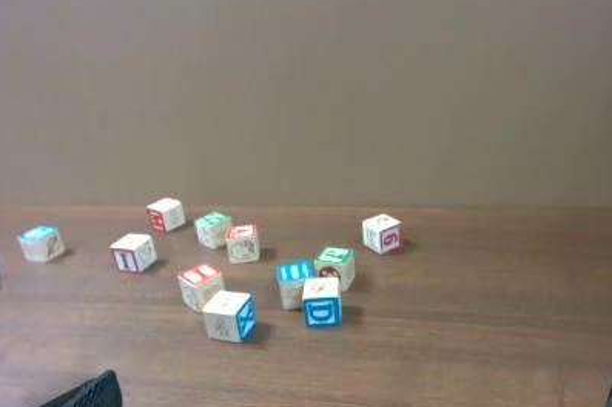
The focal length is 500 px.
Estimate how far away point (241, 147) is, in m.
0.641
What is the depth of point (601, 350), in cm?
36.8
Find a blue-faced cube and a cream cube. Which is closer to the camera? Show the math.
Blue-faced cube: pixel (296, 270), depth: about 44.0 cm
Cream cube: pixel (136, 255), depth: about 51.6 cm
Depths: 44.0 < 51.6
Closer: blue-faced cube
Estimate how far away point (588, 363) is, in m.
0.358
